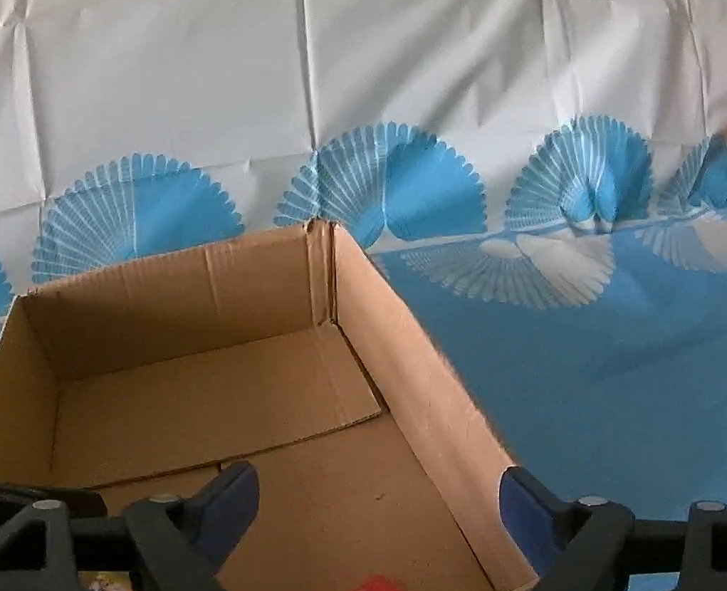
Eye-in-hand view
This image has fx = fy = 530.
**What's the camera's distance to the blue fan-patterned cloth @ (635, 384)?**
Its depth is about 44.6cm.

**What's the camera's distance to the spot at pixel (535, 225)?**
Its depth is about 68.6cm.

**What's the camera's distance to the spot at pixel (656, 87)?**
Its depth is about 67.9cm.

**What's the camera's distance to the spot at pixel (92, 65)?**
Its depth is about 50.7cm.

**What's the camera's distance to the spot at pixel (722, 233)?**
Its depth is about 70.0cm.

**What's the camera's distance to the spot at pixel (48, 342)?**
Its depth is about 40.7cm.

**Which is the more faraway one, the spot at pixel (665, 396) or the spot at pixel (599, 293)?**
The spot at pixel (599, 293) sits farther back.

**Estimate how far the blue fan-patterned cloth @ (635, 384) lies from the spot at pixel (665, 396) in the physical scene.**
3.2cm

